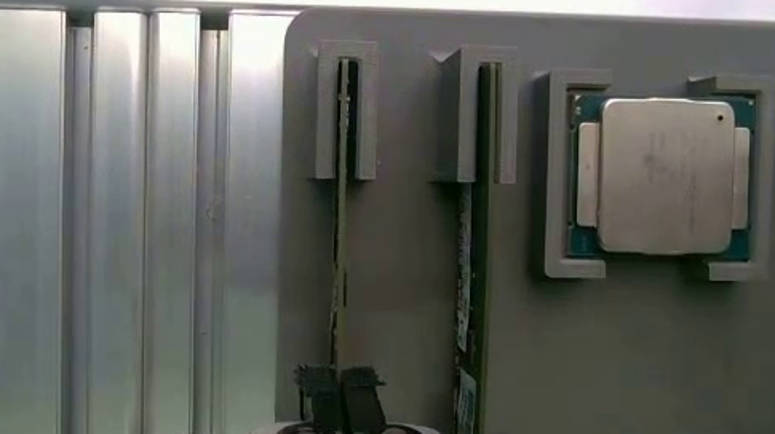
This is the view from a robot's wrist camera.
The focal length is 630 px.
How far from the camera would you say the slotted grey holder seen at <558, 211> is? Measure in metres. 0.174 metres.
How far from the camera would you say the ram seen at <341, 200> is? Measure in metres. 0.160 metres.
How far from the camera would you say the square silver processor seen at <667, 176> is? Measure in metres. 0.172 metres.
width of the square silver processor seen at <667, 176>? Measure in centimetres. 3.9 centimetres.
